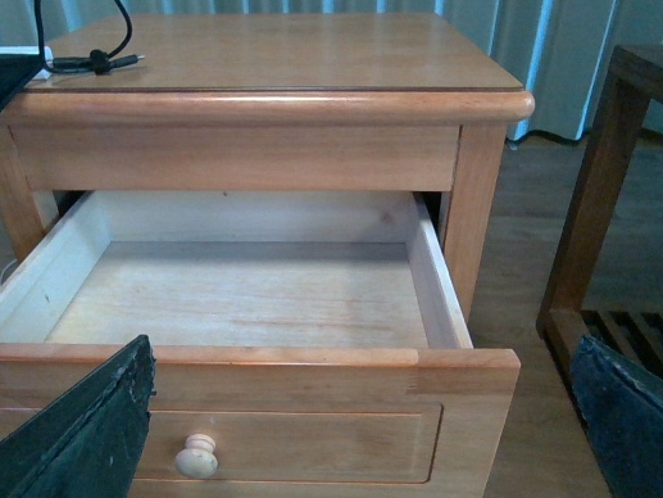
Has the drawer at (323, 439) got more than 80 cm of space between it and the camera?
no

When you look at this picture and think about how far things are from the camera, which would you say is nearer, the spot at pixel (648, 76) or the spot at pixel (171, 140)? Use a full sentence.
Checking the spot at pixel (648, 76) against the spot at pixel (171, 140), the one with less depth is the spot at pixel (171, 140).

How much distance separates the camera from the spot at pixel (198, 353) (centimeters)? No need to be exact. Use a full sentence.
Looking through the camera, the spot at pixel (198, 353) is about 29 cm away.

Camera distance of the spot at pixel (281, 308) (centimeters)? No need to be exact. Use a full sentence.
The camera sees the spot at pixel (281, 308) at a depth of 48 cm.

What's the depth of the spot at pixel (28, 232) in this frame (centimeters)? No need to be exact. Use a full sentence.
Relative to the camera, the spot at pixel (28, 232) sits at a depth of 46 cm.

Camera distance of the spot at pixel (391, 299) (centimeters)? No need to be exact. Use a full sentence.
The z-distance from the camera to the spot at pixel (391, 299) is 49 cm.

